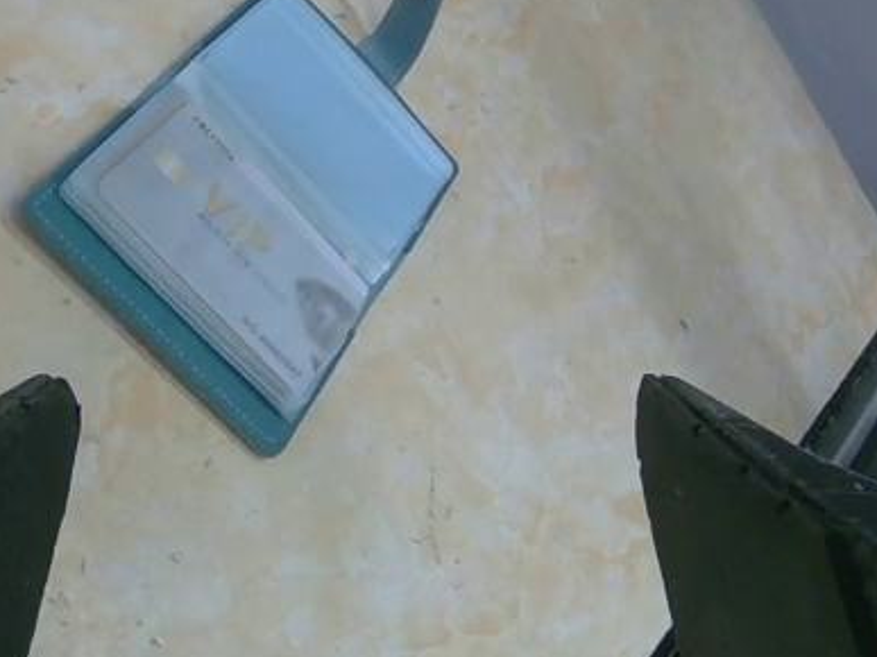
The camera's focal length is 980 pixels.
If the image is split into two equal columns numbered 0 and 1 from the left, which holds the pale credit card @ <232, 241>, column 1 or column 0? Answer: Column 0.
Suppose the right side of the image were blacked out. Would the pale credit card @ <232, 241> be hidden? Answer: No.
